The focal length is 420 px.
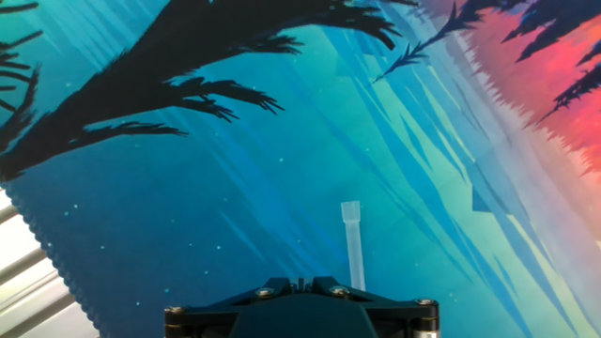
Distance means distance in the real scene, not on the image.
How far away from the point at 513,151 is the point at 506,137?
1.3cm

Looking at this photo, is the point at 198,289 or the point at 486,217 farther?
the point at 486,217

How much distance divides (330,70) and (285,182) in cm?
10.1

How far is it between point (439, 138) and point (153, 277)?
256 mm

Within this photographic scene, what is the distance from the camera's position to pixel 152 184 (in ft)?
1.099

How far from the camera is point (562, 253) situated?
0.353 m

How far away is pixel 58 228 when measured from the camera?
0.327 metres

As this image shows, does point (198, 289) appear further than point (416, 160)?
No

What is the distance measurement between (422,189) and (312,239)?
100 mm

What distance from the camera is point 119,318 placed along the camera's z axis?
32.4 centimetres

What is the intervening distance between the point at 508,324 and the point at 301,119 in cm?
23.6

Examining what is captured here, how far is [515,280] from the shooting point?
348 millimetres

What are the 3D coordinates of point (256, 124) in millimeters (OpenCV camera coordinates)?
(-39, -41, 346)

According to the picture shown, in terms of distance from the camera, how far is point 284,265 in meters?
0.336

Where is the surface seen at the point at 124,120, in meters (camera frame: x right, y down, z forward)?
(-0.143, -0.043, 0.339)

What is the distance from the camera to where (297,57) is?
1.161 ft

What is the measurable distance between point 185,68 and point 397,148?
186mm

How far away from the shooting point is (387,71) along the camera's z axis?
0.358 metres

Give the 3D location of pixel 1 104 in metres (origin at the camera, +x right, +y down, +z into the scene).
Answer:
(-0.238, -0.055, 0.333)

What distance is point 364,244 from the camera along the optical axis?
1.122ft
